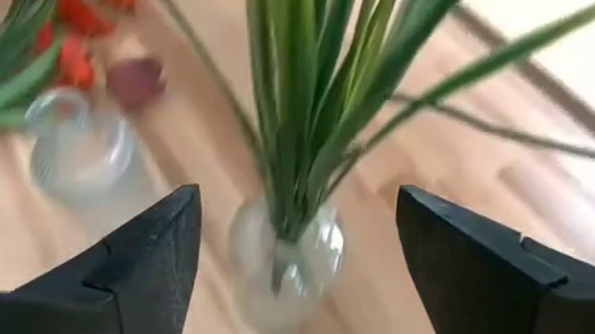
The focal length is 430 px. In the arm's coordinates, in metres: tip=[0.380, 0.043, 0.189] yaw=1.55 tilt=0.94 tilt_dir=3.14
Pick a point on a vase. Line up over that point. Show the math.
Vase: at (288, 272)
Spot straight below the gripper: (295, 282)
Error right in the image ≈ -0.003 m
Error up in the image ≈ 0.003 m
Image right, in the arm's axes = (cos(yaw), sin(yaw)) = (cos(1.55), sin(1.55)) = (0.021, 1.000)
Image up, in the arm's axes = (-sin(yaw), cos(yaw)) = (-1.000, 0.021)
Move = error right × image right + error up × image up = -0.003 × (0.021, 1.000) + 0.003 × (-1.000, 0.021) = (-0.003, -0.003) m
Goal = tip + move = (0.380, 0.043) + (-0.003, -0.003) = (0.377, 0.040) m
Distance to move = √((-0.003)² + (-0.003)²) = 0.004 m
Lined up before the move (within 0.02 m)? 0.004 < 0.02, so yes
